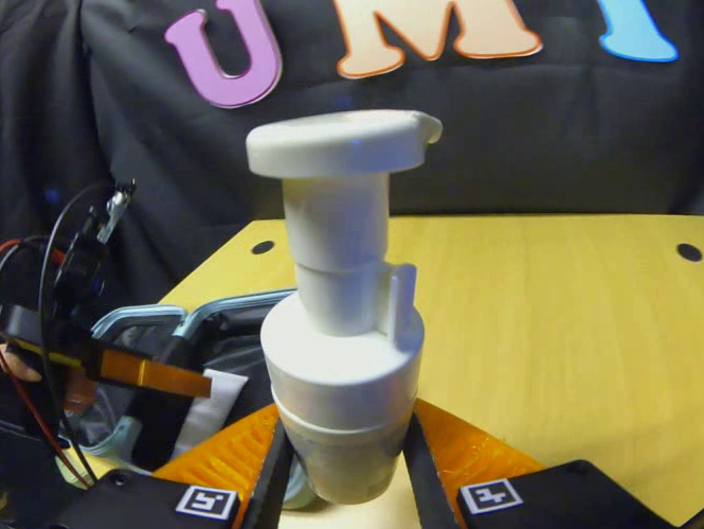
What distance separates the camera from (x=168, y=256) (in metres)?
1.070

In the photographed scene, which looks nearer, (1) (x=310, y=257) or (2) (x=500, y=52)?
(1) (x=310, y=257)

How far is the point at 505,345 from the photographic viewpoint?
1.247 ft

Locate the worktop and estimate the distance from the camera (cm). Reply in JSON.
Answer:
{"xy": [567, 341], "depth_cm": 35.1}

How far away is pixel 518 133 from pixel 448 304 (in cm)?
38.8

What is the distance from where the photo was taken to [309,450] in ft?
0.337

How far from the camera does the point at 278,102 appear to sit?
0.630 meters

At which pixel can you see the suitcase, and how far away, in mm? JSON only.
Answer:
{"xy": [176, 315], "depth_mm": 490}

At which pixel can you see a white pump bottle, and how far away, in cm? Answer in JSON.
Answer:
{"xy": [342, 310], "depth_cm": 8.1}

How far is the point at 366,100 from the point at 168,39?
1.807 feet

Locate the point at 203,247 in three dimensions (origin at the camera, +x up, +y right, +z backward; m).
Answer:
(0.059, -0.473, -1.009)

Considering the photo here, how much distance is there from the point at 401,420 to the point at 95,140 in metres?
1.216

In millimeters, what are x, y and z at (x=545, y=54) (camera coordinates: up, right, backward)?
(417, 347, -414)

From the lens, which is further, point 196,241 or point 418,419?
point 196,241

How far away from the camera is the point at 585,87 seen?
424mm

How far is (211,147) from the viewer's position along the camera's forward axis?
2.483 ft

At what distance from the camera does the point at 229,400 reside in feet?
1.260

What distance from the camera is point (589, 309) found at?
382mm

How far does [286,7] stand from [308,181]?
0.706m

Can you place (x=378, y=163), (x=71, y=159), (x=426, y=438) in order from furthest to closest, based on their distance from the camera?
(x=71, y=159) → (x=426, y=438) → (x=378, y=163)
